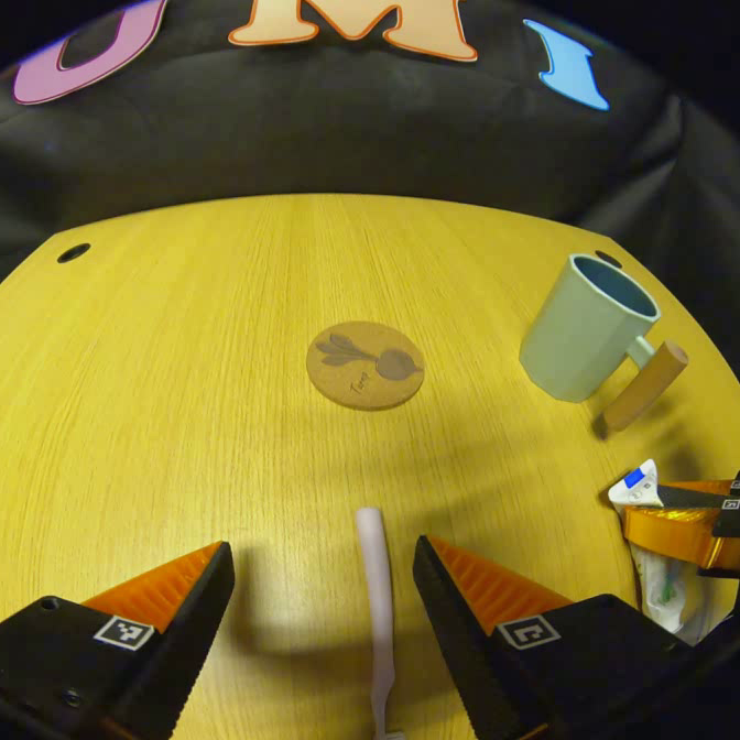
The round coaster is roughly 0.080 metres across.
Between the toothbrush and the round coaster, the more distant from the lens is the round coaster.
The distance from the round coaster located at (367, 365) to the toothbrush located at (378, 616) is 0.171 metres.
